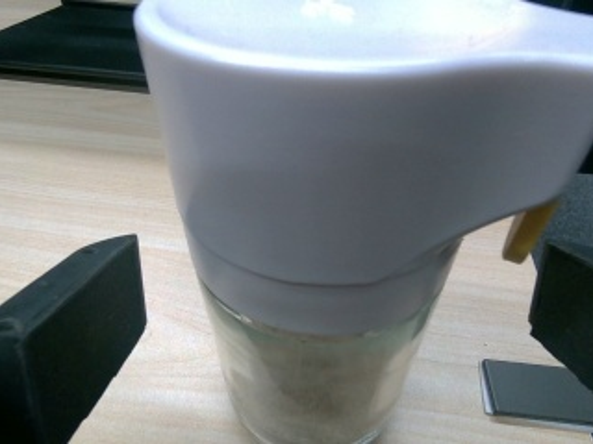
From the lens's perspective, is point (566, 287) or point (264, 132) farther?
point (566, 287)

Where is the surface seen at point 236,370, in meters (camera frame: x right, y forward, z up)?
(-0.014, 0.092, -0.034)

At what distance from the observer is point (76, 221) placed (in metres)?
0.214

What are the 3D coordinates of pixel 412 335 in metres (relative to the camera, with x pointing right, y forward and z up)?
(0.023, 0.081, -0.023)

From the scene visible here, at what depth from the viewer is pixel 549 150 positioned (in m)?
0.045

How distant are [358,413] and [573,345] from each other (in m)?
0.049

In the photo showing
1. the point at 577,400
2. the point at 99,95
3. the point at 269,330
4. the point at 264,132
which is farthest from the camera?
the point at 99,95

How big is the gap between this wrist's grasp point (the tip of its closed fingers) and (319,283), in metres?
0.053

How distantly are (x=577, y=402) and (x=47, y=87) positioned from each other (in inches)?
16.04

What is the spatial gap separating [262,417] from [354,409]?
2.5cm

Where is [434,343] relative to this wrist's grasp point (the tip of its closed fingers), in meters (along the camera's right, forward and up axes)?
(0.043, 0.042, -0.040)

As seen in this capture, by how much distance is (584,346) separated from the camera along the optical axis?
3.00 inches

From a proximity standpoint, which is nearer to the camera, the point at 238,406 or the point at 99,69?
the point at 238,406

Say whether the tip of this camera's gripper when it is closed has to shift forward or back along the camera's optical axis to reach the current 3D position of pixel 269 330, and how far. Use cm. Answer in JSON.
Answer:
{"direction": "back", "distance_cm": 4.1}

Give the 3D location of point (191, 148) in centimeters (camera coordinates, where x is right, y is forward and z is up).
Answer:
(-1.3, 5.1, 0.9)

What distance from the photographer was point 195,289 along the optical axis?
17.8cm

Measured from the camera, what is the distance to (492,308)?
0.544 feet

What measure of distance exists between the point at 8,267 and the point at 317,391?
17.5cm

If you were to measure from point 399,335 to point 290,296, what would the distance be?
0.026 m

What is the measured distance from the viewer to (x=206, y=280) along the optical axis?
73mm

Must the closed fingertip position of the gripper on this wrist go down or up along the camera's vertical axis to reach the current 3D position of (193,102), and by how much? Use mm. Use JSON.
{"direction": "up", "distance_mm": 20}

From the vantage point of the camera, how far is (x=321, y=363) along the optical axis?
0.253 ft

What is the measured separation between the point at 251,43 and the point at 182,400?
132 mm

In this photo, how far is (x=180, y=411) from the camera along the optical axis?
0.453 ft

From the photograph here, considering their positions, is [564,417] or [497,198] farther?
[564,417]

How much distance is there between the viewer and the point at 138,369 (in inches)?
5.87

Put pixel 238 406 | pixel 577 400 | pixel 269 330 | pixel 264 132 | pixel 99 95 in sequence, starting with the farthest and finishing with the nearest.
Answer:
pixel 99 95 → pixel 577 400 → pixel 238 406 → pixel 269 330 → pixel 264 132
